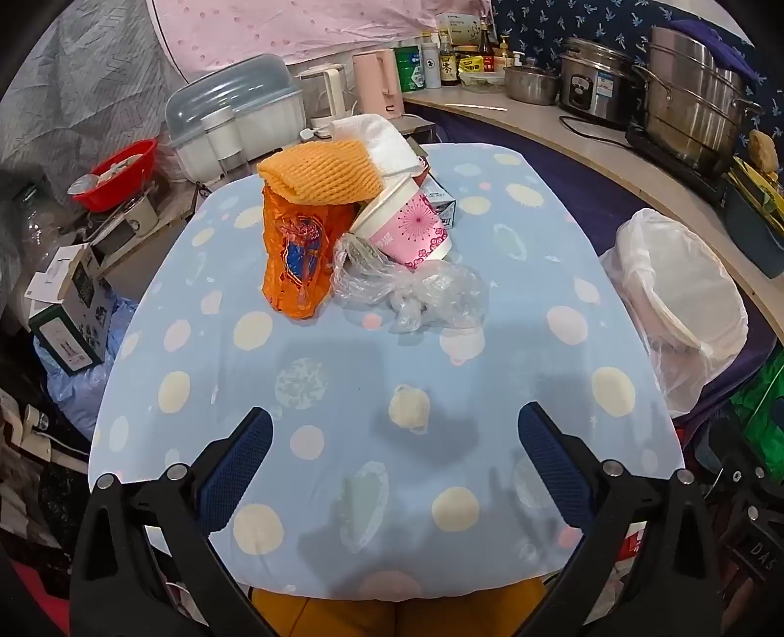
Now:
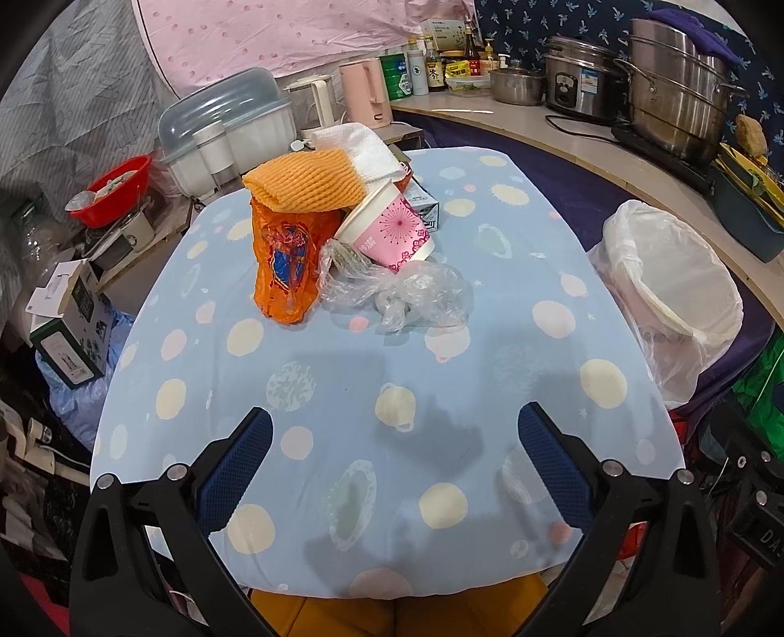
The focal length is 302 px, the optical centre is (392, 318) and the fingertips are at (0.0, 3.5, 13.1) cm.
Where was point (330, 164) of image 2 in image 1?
[349, 155]
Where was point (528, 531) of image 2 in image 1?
[536, 536]
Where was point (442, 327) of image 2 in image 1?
[457, 328]
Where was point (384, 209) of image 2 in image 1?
[403, 205]
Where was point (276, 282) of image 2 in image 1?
[288, 276]
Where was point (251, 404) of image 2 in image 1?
[254, 403]
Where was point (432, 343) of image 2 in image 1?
[447, 344]
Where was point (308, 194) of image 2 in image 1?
[326, 186]
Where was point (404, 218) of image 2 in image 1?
[423, 215]
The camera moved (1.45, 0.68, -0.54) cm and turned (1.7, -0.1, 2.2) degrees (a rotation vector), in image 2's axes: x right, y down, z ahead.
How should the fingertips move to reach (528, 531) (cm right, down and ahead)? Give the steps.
Same point in image 1: (536, 536)
Lens distortion: too large to triangulate
Depth by eye ≈ 16.0 cm
Right of the camera ≈ 9.7 cm
Down from the camera ≈ 15.2 cm
From the fingertips = (right, down, depth) - fingertips = (9.7, 15.2, 16.0) - (0.0, 3.5, 13.1) = (9.7, 11.7, 2.9) cm
Between the fingers? no
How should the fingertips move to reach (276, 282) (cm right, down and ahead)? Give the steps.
Same point in image 1: (288, 276)
Lens distortion: too large to triangulate
Depth by eye ≈ 26.7 cm
Right of the camera ≈ -11.0 cm
Down from the camera ≈ -3.4 cm
From the fingertips = (right, down, depth) - fingertips = (-11.0, -3.4, 26.7) - (0.0, 3.5, 13.1) = (-11.0, -6.9, 13.6) cm
Between the fingers? no
